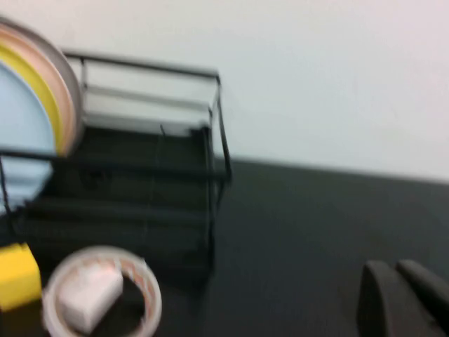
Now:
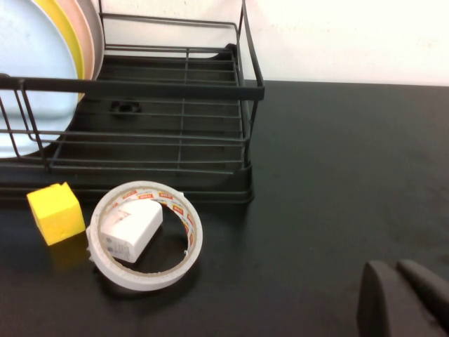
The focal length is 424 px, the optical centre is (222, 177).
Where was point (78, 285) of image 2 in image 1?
out of view
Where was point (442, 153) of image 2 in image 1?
[394, 239]
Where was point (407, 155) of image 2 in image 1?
[362, 239]
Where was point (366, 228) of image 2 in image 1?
[321, 309]
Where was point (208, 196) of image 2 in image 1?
[170, 268]
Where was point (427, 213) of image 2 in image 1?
hidden
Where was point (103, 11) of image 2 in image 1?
[87, 84]
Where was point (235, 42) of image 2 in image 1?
[208, 125]
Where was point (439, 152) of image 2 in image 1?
[391, 238]
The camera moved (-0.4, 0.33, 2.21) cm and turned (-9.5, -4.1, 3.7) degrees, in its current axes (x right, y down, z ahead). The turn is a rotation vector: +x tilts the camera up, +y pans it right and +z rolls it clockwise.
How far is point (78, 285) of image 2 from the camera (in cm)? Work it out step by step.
In image 1: out of view, so can't triangulate
Depth by eye ≈ 35.7 cm
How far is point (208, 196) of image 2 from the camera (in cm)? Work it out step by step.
In image 1: (170, 268)
Lens distortion: small
Without the rotation = (170, 268) rotated by (9.5, 4.1, -3.7) degrees = (205, 198)
Shift in x = 205 - 208 = -3 px, too small to triangulate
Depth by eye ≈ 44.0 cm
